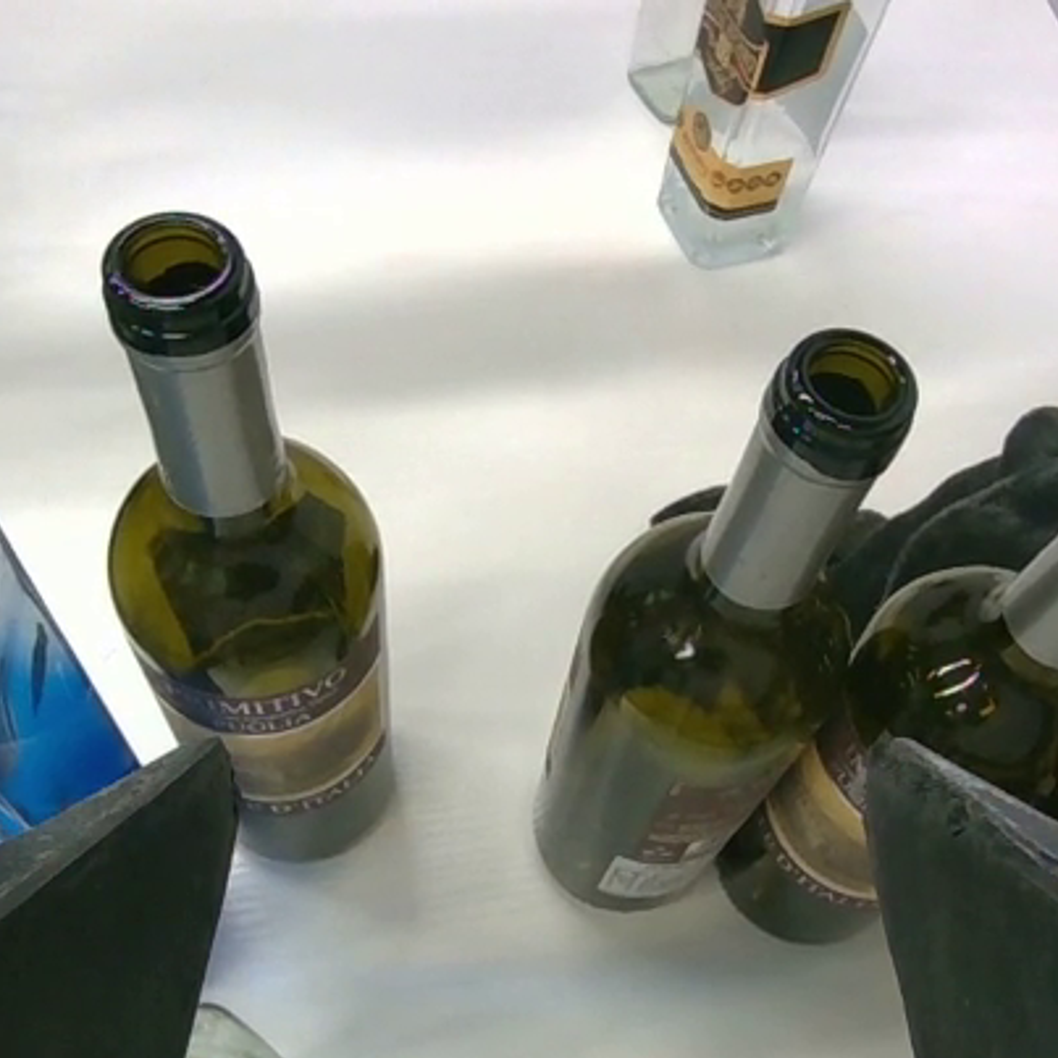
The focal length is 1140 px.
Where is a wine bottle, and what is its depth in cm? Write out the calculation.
Position in the image: (242, 544)
Endpoints: (112, 543), (377, 529)
Apparent size = sqrt((377 - 112)**2 + (543 - 529)**2) = 265 px
Real size ~ 6.8 cm
Distance = focal length * real size / apparent size = 1140 * 6.8 / 265 = 29.3 cm
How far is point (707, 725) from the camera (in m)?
0.300
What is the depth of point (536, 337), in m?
0.595
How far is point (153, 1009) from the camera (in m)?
0.118
